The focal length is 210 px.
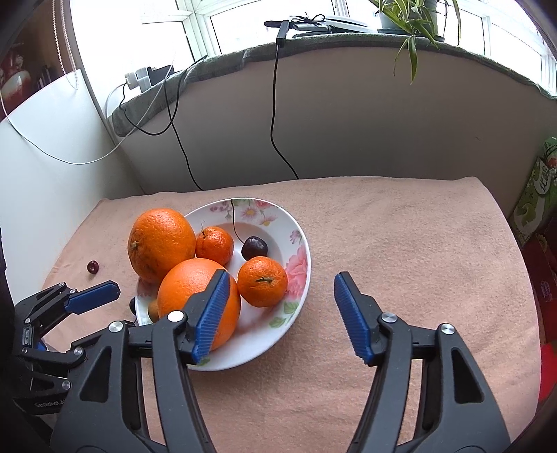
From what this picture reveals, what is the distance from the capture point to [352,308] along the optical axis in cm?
8.7

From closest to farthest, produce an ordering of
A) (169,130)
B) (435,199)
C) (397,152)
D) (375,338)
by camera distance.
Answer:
(375,338)
(435,199)
(397,152)
(169,130)

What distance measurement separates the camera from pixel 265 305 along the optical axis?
144mm

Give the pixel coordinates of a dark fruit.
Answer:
(132, 305)

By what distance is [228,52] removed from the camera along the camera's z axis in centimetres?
28.9

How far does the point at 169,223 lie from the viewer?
0.169m

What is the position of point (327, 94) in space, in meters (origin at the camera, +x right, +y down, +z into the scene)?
(0.079, -0.210, 0.309)

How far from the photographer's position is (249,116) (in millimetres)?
360

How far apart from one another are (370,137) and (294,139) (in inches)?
5.60

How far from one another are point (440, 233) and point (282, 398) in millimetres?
210

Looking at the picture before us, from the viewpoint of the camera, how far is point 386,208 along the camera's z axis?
220mm

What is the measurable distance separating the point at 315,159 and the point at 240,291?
0.320 metres

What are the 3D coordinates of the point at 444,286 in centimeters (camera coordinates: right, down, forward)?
(14.5, 5.9, 14.1)

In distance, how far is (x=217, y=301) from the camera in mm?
93

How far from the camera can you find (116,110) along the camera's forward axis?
15.04 inches

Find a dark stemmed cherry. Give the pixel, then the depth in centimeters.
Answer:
(255,247), 19.3 centimeters

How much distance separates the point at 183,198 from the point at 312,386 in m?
0.319

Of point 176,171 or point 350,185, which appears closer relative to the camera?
point 350,185

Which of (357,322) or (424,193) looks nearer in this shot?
(357,322)

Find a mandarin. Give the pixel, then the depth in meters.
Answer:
[263,281], 0.140 meters
